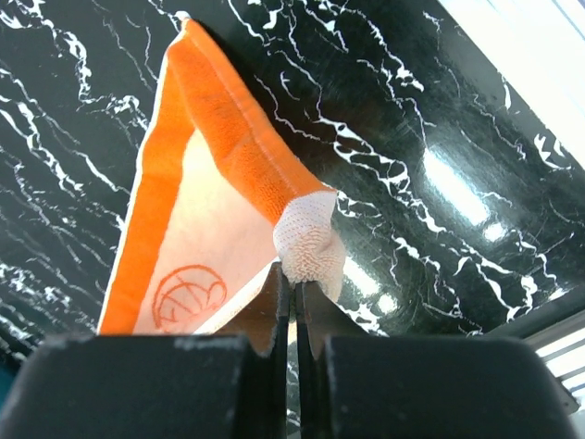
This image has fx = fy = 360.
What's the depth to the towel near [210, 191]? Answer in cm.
37.4 cm

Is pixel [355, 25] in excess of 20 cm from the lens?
Yep

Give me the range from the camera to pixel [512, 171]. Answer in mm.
302 mm

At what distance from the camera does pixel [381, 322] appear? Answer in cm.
39.4 cm

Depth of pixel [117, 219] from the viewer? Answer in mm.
430 mm

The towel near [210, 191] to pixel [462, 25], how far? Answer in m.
0.264 m

